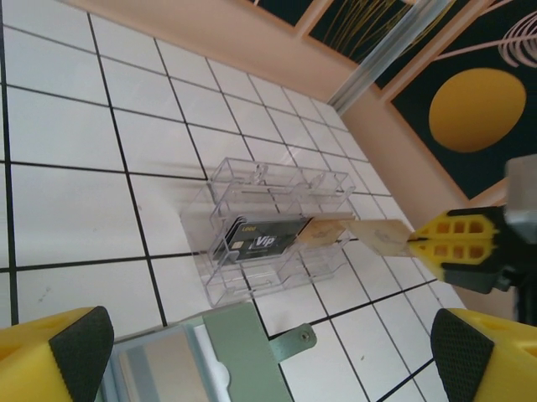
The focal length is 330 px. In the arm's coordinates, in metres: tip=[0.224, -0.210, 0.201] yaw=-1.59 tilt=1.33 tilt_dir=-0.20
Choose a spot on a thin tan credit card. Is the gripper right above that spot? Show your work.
Thin tan credit card: at (382, 235)
Spot straight below the gripper: below the image
Offset right in the image ≈ 0.158 m
Offset up in the image ≈ 0.148 m
Image right, in the arm's axes = (cos(yaw), sin(yaw)) = (cos(-1.59), sin(-1.59)) = (-0.019, -1.000)
Image up, in the arm's axes = (-sin(yaw), cos(yaw)) = (1.000, -0.019)
Move = offset right · image right + offset up · image up = 0.158 · (-0.019, -1.000) + 0.148 · (1.000, -0.019) = (0.145, -0.161) m
Target = tip + move = (0.224, -0.210) + (0.145, -0.161) = (0.369, -0.371) m
Length of the move = √(0.145² + (-0.161)²) = 0.217 m
Lined up (within 0.02 m)? 0.217 ≥ 0.02, so no
